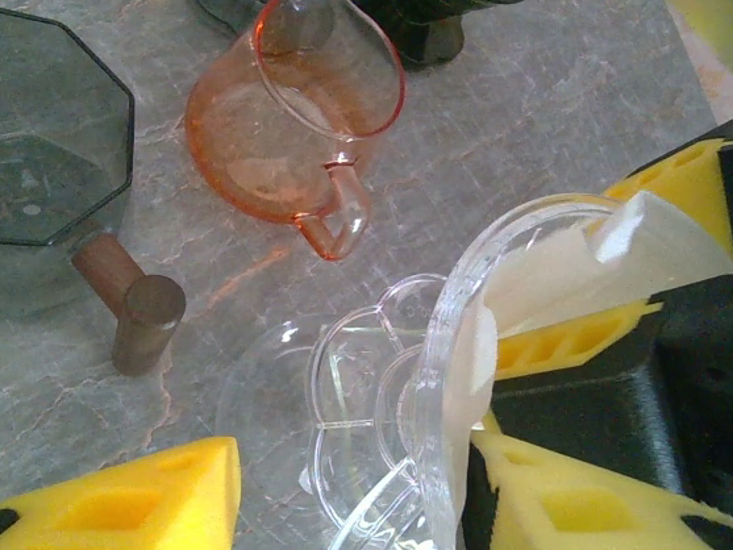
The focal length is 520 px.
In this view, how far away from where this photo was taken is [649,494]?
0.070 meters

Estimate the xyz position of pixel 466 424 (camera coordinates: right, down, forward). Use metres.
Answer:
(0.019, 0.028, 0.098)

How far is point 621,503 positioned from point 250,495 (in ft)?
0.713

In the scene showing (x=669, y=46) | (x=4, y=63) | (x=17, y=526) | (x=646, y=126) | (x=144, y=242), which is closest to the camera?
(x=17, y=526)

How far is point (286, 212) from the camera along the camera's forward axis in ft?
0.893

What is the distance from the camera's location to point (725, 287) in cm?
9.1

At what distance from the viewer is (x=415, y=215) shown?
13.44 inches

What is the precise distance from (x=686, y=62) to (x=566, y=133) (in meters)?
0.251

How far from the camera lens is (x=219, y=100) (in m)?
0.256

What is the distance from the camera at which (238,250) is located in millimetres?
277

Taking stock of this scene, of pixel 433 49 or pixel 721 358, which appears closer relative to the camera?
pixel 721 358

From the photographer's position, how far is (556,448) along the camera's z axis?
0.347 ft

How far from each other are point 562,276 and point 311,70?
24.0 cm

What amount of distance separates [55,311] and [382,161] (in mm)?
209

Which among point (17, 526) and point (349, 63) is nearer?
point (17, 526)

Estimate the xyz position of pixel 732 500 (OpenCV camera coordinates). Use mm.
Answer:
(63, 39, 93)

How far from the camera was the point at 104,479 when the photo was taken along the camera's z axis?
0.235 ft

